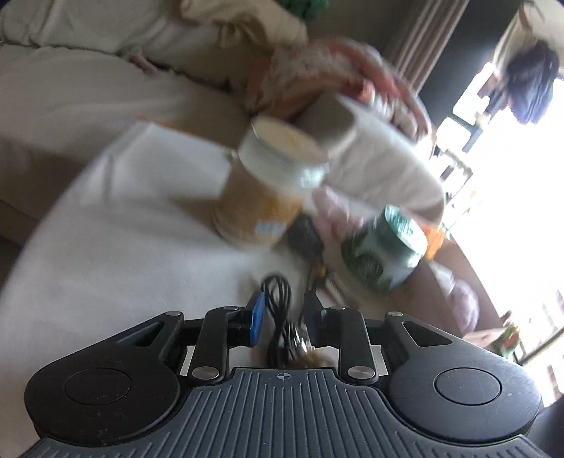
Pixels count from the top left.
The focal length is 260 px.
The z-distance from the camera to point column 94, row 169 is 21 centimeters.
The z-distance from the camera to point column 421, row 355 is 6 centimeters.
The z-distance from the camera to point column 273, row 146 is 19 centimeters.
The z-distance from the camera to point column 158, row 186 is 24 centimeters.
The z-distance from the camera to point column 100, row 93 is 42 centimeters.
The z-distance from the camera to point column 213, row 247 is 23 centimeters.
